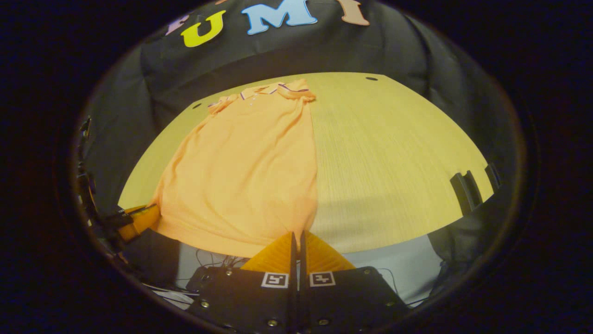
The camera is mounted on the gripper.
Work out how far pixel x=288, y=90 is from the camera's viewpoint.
33.8 cm
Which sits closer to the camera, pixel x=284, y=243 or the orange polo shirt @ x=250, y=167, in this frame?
pixel x=284, y=243
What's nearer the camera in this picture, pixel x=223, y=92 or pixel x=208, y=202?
pixel x=208, y=202
